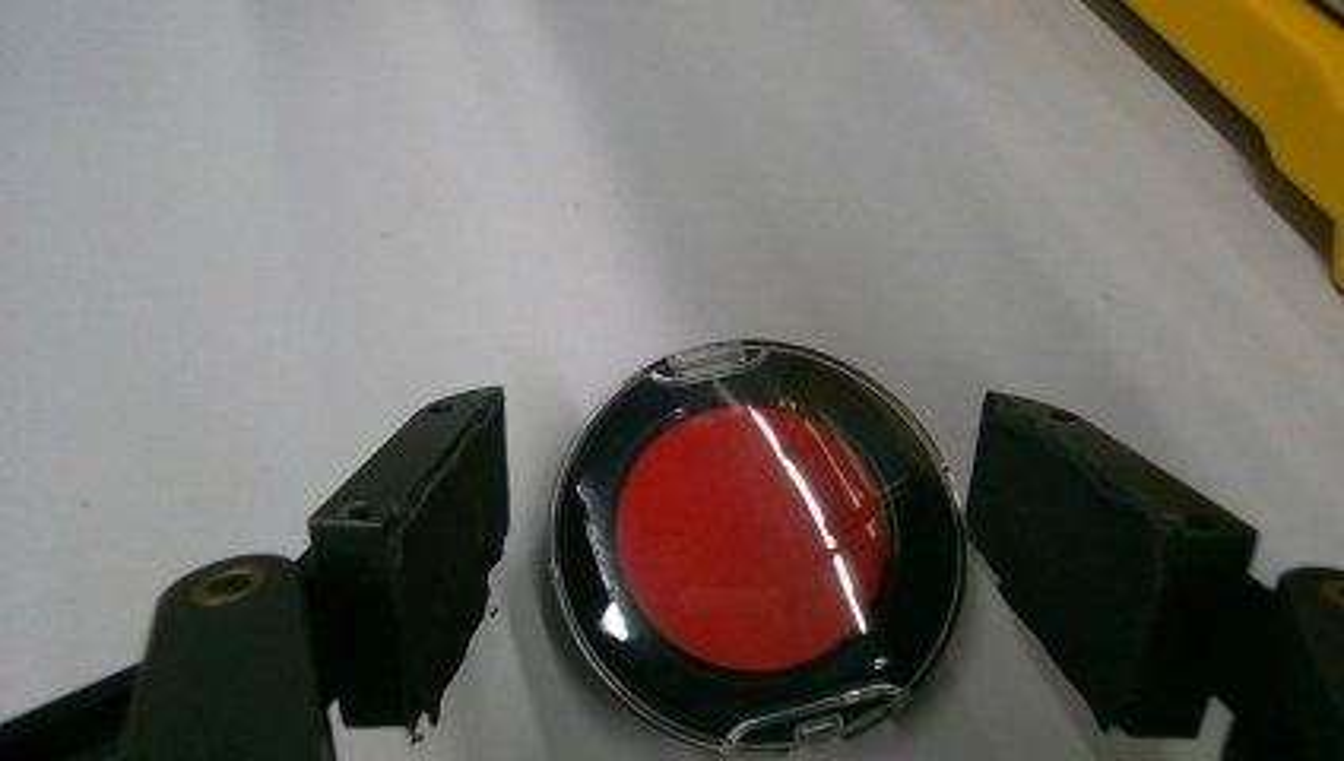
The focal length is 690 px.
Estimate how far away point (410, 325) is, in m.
0.127
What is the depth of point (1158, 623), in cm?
6.3
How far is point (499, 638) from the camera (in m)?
0.104
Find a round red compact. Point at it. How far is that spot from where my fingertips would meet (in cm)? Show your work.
Where the fingertips would meet: pixel (724, 433), depth: about 11.2 cm
Round red compact: pixel (759, 546), depth: about 10.2 cm
Ahead = object depth - fingertip depth = 10.2 - 11.2 = -1.0 cm
Right of the fingertips: about 0.4 cm
Down from the fingertips: about 1.6 cm
Straight-line distance = sqrt(ahead^2 + right^2 + down^2) = sqrt((-1.0)^2 + 0.4^2 + 1.6^2) = 1.9 cm
